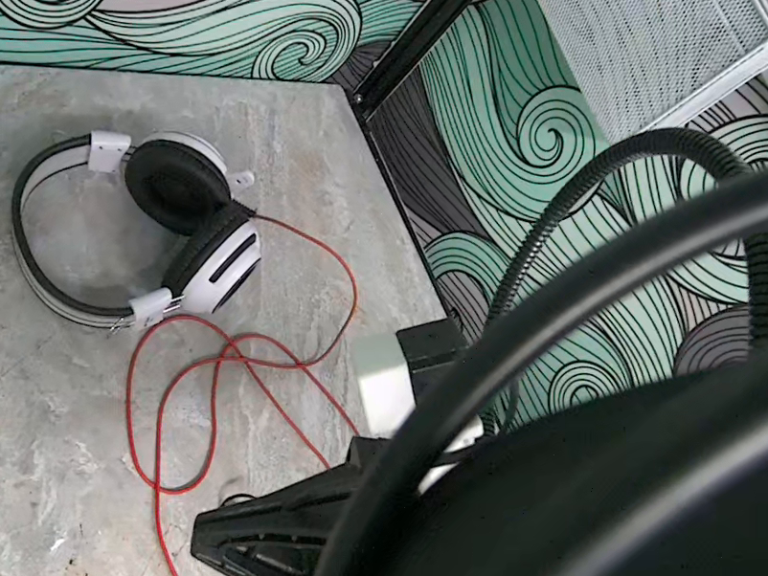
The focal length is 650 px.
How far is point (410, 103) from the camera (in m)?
0.917
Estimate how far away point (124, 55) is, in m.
0.707
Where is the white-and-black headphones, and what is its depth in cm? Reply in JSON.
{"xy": [176, 174], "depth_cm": 58.4}
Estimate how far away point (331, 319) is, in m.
0.724
